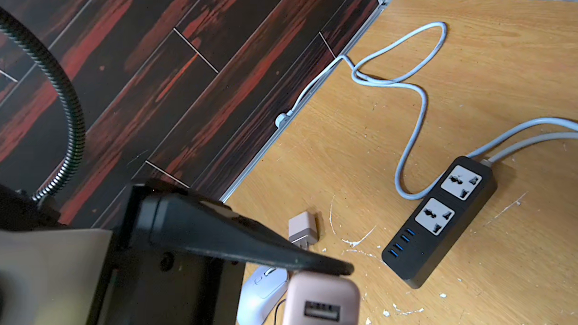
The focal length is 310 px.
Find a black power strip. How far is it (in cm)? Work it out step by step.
Location: (452, 203)
Opposite edges: (397, 274), (483, 164)
Span in pixels = sqrt((483 - 397)^2 + (274 - 164)^2) = 140 px
True span: about 15.6 cm
Depth = focal length * true span / span in pixels = 310 * 15.6 / 140 = 34.5 cm
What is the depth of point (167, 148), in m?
0.659
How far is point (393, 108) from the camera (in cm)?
53.6
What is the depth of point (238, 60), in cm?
66.0
